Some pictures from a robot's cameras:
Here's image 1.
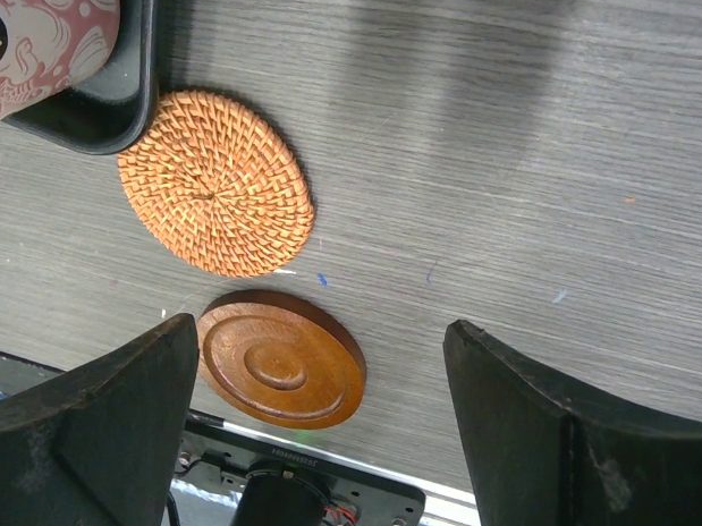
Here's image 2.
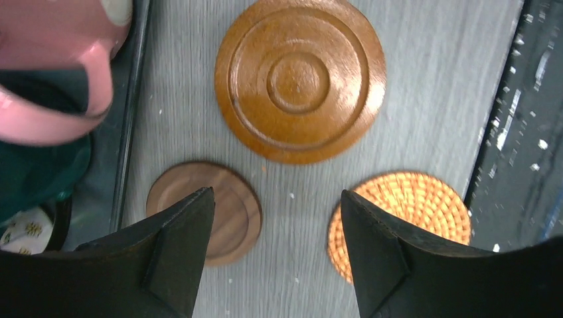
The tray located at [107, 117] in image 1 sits 21.8 cm from the camera.
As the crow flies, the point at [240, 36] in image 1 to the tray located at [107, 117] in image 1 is 7.6 cm.
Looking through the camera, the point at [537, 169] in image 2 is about 20.3 cm away.
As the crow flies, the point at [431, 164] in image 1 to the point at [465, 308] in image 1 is 7.9 cm.
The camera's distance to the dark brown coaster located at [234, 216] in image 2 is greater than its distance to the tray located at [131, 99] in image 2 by 4.4 cm.
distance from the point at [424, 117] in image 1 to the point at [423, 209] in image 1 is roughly 4.2 cm
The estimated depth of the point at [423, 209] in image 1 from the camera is 21.9 cm.
